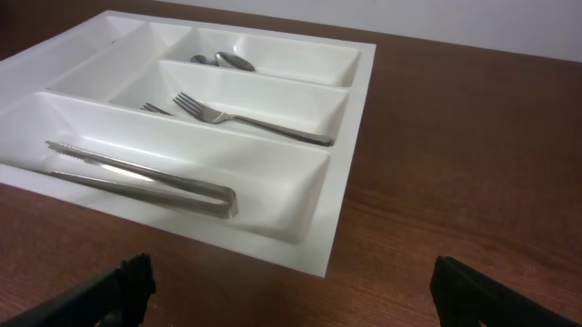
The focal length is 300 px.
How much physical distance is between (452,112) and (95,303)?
411 mm

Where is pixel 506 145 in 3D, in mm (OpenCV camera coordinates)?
(248, -19, 332)

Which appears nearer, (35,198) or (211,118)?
(35,198)

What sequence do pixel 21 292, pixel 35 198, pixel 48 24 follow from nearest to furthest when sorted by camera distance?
1. pixel 21 292
2. pixel 35 198
3. pixel 48 24

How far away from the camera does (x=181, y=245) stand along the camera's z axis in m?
0.240

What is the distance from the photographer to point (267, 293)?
0.214 m

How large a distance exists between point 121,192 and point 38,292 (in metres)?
0.095

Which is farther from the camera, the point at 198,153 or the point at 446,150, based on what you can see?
the point at 446,150

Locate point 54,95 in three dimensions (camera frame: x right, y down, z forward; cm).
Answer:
(-24.7, -7.0, 30.8)

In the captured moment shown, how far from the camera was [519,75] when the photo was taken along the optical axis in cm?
44.6

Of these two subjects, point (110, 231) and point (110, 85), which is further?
point (110, 85)

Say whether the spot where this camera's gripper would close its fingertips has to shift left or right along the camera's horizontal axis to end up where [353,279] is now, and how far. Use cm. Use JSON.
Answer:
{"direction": "right", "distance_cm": 4.9}

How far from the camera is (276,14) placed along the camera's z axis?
59.5cm

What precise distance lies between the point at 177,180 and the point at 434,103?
1.092ft

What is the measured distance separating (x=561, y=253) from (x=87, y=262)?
382 mm

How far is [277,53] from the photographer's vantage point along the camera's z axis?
1.351 ft

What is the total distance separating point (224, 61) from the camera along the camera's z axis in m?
0.406

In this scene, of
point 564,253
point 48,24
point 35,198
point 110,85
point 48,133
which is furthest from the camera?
point 48,24

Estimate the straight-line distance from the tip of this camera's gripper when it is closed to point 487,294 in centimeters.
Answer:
5.4

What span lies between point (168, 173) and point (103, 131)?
99 millimetres

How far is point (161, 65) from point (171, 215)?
0.779 ft

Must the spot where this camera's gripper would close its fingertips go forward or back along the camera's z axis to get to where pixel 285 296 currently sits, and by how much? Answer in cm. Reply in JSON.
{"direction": "forward", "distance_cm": 11.9}

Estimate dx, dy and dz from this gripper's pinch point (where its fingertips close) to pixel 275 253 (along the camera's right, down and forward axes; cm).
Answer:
(-0.8, 2.2, 8.8)

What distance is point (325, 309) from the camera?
0.681ft

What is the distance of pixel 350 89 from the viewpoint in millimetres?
316

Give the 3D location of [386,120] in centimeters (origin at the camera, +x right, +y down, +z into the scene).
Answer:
(12.0, -5.2, 36.1)

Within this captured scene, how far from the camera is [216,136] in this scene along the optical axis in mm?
271
